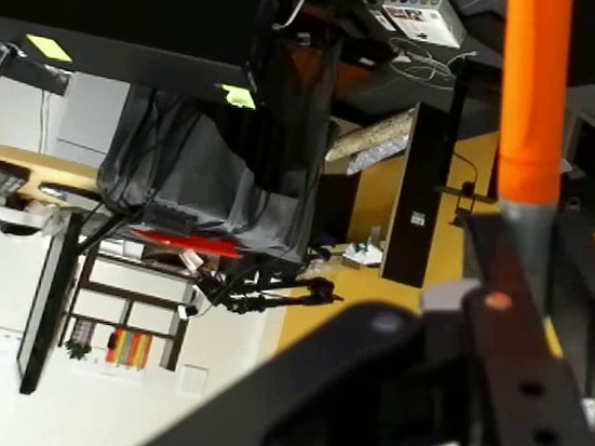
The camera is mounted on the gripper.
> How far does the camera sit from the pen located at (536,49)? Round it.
14 cm
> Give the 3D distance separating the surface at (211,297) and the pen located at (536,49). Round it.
205 cm
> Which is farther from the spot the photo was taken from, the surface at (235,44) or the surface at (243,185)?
The surface at (243,185)
